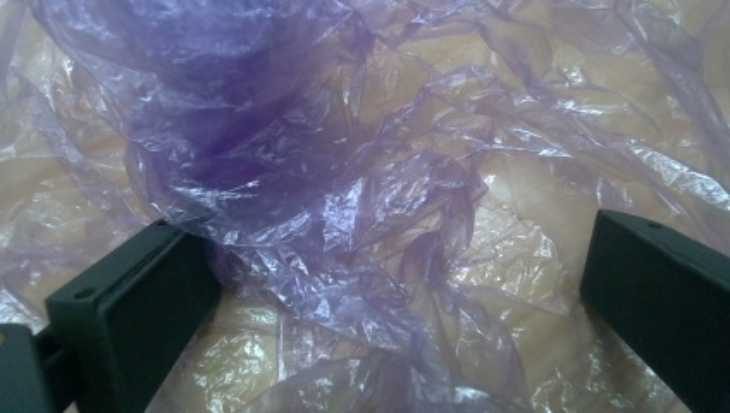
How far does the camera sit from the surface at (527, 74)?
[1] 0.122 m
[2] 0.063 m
[1] 0.122 m
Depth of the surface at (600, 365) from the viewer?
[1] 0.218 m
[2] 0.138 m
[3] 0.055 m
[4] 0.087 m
[4] 0.087 m
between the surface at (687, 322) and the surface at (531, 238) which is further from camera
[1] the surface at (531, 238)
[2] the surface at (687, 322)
[1] the surface at (531, 238)
